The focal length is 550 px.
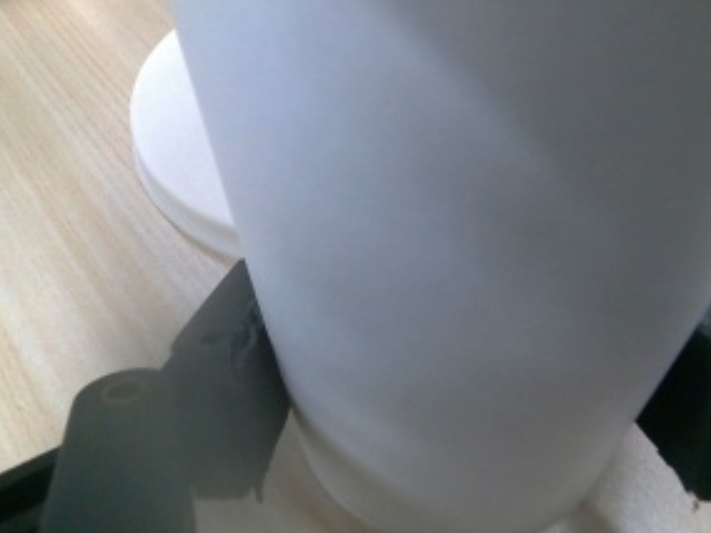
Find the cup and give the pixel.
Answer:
(499, 226)

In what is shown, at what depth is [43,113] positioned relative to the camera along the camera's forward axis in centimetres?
16.5

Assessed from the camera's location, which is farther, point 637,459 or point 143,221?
point 143,221

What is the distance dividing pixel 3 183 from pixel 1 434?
70 mm

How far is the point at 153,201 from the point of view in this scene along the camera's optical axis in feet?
0.46

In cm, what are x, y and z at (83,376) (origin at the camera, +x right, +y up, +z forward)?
(-5.6, -2.3, 11.9)

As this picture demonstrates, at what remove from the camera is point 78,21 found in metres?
0.19

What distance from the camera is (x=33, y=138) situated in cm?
15.9

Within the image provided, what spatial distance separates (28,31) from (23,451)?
0.475 feet

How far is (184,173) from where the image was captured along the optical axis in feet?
0.45

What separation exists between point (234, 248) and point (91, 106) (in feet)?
0.24

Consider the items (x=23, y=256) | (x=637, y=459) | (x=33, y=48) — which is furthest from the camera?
(x=33, y=48)

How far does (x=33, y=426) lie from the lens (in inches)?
4.50

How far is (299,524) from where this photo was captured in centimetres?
8.7

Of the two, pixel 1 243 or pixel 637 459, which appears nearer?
pixel 637 459

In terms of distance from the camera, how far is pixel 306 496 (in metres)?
0.09

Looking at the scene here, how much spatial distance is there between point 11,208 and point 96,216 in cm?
2.3

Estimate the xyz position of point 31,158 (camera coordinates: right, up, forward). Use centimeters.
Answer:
(-8.8, 2.9, 15.5)
